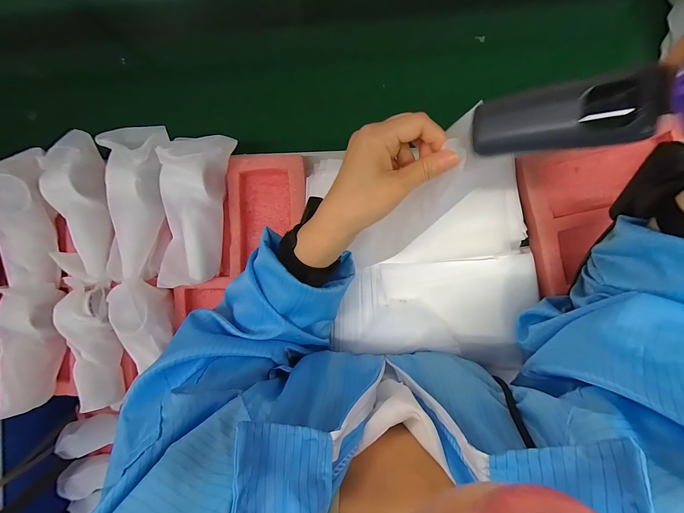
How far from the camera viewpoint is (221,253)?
1.251 ft

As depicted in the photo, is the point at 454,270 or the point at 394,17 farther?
the point at 394,17

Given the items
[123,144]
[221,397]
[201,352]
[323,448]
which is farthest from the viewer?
[123,144]

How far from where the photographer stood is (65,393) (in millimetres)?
435

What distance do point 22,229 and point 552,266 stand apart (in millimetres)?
648

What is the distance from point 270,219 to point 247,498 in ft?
0.987

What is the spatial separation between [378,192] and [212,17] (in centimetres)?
41.2

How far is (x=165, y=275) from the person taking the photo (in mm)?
356

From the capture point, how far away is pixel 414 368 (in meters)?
0.306

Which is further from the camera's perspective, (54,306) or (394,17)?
(394,17)

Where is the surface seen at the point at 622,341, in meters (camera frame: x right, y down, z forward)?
(0.212, 0.064, 0.218)

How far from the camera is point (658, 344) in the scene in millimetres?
215

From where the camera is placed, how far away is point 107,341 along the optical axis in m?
0.374

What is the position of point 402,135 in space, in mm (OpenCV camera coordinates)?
(48, -96, 230)

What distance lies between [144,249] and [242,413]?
0.894ft

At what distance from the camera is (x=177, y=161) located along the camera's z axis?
33.6 centimetres

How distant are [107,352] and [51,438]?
490mm

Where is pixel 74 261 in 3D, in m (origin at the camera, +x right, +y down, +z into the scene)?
(-0.331, 0.006, 0.358)

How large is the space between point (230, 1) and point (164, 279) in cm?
40.5

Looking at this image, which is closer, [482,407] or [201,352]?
[482,407]

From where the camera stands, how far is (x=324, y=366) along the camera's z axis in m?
0.308

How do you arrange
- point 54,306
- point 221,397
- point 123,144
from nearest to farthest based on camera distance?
1. point 221,397
2. point 123,144
3. point 54,306

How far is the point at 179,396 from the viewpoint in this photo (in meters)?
0.209
